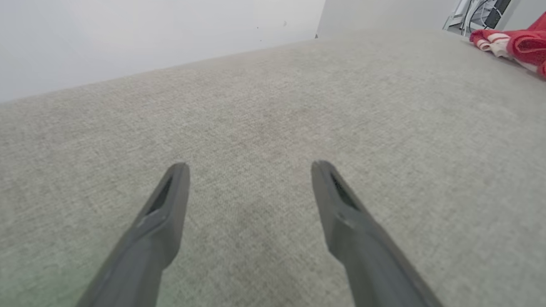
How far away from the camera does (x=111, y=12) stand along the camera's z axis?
0.301 metres

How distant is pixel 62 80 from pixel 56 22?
0.062 meters

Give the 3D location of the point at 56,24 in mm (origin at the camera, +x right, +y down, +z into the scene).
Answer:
(-212, -125, 270)

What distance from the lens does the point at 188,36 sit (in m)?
0.384

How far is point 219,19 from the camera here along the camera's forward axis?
0.402 m

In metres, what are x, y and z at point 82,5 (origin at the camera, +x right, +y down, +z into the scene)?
(-0.191, -0.147, 0.277)

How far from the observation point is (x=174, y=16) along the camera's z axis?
355mm

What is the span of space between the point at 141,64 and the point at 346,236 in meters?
0.361

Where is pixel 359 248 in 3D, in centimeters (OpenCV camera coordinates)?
(1.8, 2.0, 7.0)

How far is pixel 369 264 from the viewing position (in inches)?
2.63

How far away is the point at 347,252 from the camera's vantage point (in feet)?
0.249

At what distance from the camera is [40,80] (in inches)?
11.30

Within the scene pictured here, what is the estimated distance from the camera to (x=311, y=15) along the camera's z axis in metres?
0.529

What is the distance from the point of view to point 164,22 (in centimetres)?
35.0
